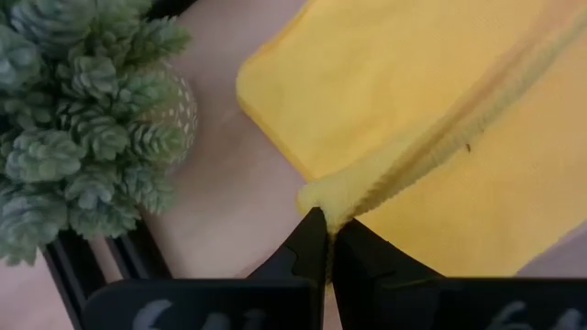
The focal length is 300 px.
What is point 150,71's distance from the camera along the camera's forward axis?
0.141m

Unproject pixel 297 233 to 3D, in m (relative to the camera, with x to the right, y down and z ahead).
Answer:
(0.000, 0.018, 0.080)

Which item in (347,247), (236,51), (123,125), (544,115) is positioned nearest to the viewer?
(347,247)

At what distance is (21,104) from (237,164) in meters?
0.118

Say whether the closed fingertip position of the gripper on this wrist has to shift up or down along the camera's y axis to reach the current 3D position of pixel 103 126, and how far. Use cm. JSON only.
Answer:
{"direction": "up", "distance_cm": 3.6}

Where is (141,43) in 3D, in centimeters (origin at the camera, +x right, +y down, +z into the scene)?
(-7.4, -5.9, 14.0)

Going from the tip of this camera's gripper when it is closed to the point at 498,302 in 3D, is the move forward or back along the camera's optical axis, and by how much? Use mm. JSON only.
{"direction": "back", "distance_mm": 75}

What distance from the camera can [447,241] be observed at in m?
0.169

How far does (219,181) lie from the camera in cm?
21.2

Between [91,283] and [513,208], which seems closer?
[513,208]

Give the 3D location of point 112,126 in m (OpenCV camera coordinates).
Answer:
(-0.077, -0.017, 0.124)

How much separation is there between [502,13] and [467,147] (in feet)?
0.271

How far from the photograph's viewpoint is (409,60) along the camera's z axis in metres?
0.185

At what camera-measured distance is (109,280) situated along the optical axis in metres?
0.231

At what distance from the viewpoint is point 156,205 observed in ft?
0.488

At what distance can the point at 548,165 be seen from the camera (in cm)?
16.0

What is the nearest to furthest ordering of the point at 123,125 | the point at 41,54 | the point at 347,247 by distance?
the point at 347,247 < the point at 41,54 < the point at 123,125

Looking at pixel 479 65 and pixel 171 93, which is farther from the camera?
pixel 479 65

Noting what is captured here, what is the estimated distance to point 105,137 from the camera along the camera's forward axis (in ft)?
0.395

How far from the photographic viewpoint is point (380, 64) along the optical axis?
0.620 ft

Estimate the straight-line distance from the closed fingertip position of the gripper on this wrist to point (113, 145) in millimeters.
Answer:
92

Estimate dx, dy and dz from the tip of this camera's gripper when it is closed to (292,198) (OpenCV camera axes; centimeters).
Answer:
(-1.3, 0.1, 8.9)

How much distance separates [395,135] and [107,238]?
0.215m

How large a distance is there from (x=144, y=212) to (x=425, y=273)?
220 millimetres

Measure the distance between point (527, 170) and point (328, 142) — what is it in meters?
0.113

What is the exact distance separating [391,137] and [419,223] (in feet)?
0.176

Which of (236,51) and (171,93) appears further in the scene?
(236,51)
